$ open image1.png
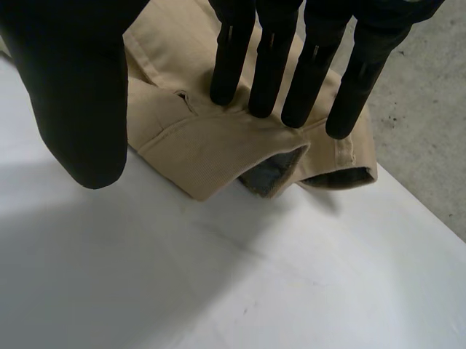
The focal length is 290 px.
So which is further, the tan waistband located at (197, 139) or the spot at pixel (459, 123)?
The spot at pixel (459, 123).
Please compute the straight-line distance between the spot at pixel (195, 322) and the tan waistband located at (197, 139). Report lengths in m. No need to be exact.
0.08m.
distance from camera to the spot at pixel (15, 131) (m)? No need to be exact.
0.11m.
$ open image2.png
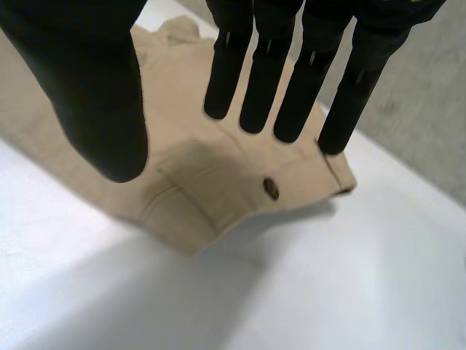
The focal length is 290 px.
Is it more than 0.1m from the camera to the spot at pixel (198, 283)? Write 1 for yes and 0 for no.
1
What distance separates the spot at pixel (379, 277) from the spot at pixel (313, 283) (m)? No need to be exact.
0.08m.
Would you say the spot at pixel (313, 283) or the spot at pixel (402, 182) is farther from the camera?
The spot at pixel (402, 182).
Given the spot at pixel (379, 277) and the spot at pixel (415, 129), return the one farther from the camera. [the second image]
The spot at pixel (415, 129).
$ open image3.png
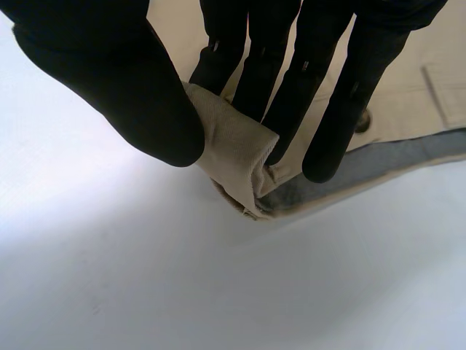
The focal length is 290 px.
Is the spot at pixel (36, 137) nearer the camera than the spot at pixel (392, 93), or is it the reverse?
The spot at pixel (36, 137).
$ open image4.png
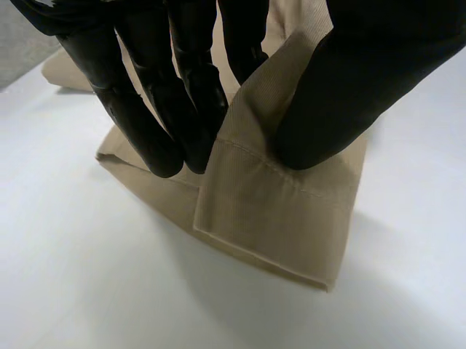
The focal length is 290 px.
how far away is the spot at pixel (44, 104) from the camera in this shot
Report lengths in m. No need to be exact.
0.38m.
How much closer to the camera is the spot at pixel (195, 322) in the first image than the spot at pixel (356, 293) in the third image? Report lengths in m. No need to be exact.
0.07m.
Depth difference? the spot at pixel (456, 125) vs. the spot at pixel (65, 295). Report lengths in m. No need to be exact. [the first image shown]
0.38m.
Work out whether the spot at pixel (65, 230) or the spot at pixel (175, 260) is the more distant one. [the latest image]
The spot at pixel (65, 230).
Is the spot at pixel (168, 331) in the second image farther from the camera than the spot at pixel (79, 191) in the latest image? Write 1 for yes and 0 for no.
0
